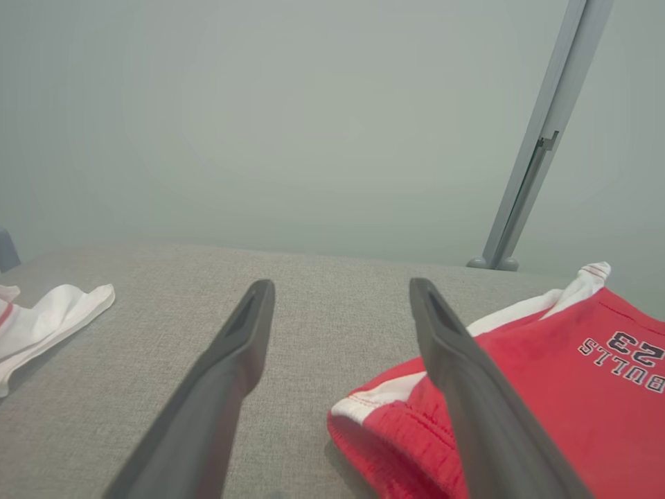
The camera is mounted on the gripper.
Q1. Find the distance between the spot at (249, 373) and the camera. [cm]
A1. 8.0 cm

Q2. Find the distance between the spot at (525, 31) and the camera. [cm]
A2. 51.8 cm

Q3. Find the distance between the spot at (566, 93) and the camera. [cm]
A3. 56.6 cm

